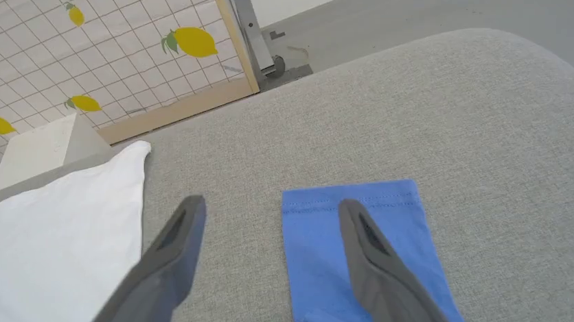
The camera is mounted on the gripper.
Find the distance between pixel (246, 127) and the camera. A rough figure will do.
Estimated at 14 inches.

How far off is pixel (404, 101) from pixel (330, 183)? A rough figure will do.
About 5 inches, straight-line.

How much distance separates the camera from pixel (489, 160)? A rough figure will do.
About 11 inches.

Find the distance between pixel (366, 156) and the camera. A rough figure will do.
I'd estimate 11 inches.

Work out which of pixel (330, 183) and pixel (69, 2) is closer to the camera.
Pixel (330, 183), by the look of it.

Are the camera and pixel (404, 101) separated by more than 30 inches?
No.

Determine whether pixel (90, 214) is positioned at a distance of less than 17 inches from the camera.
Yes.

